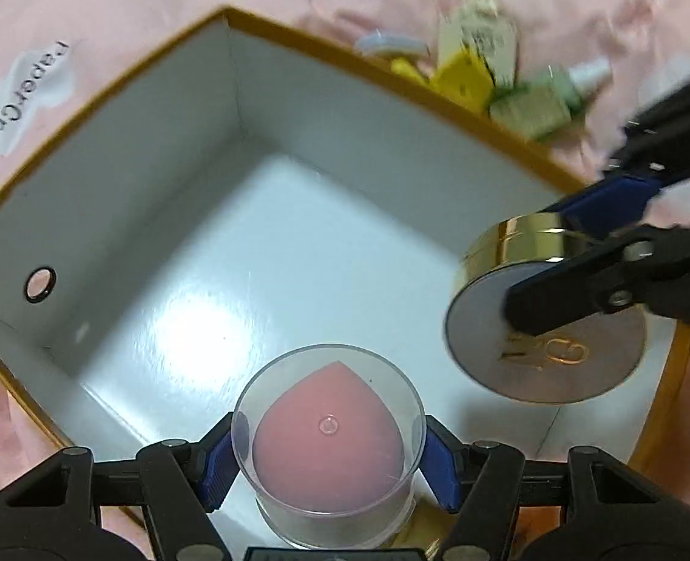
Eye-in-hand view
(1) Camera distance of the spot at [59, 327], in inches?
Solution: 9.6 inches.
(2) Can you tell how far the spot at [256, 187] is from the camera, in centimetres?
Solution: 30.5 centimetres.
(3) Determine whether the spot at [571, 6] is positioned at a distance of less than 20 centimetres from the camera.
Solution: No.
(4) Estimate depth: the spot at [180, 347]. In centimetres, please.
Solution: 25.5 centimetres.
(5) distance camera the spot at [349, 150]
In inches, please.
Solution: 10.7 inches.
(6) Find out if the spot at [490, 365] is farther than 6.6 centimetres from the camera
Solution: Yes.
